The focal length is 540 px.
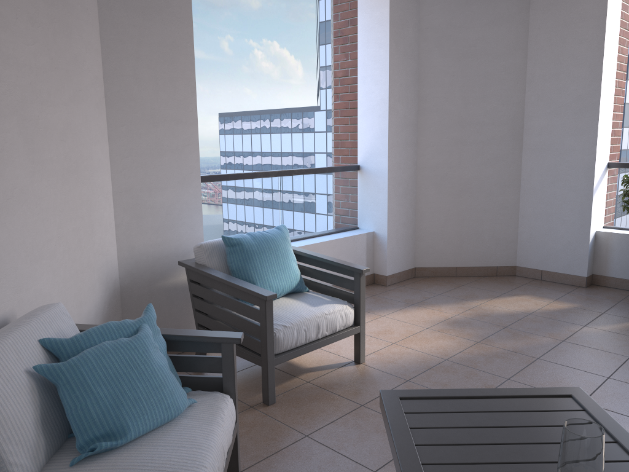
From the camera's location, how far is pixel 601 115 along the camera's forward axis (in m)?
4.65

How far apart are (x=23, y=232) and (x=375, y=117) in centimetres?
337

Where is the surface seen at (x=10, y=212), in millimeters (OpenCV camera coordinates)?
(-1135, -86, 2031)

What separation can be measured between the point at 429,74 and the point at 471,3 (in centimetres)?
71

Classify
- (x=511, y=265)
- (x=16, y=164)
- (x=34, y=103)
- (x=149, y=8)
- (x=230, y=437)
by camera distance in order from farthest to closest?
(x=511, y=265)
(x=149, y=8)
(x=34, y=103)
(x=16, y=164)
(x=230, y=437)

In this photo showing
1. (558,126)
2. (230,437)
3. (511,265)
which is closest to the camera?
(230,437)

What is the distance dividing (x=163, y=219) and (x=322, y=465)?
5.76 feet

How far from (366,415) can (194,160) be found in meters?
1.84

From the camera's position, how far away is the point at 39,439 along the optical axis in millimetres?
1604

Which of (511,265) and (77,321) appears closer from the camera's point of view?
(77,321)

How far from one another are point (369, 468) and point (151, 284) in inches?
68.4

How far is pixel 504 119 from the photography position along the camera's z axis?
5.07 m

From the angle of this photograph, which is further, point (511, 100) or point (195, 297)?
point (511, 100)

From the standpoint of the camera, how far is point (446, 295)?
4.70 m

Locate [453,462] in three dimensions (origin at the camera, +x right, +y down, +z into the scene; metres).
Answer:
(0.38, 0.62, 1.50)

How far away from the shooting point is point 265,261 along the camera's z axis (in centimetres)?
317

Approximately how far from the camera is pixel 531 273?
522 centimetres

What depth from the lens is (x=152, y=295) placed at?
3317mm

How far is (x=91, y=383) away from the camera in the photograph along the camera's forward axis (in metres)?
1.71

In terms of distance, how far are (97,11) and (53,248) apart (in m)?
1.35

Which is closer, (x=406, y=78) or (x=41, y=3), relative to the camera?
(x=41, y=3)

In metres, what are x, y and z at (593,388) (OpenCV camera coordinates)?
(1.50, 0.82, 2.94)

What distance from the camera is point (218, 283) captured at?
297 cm
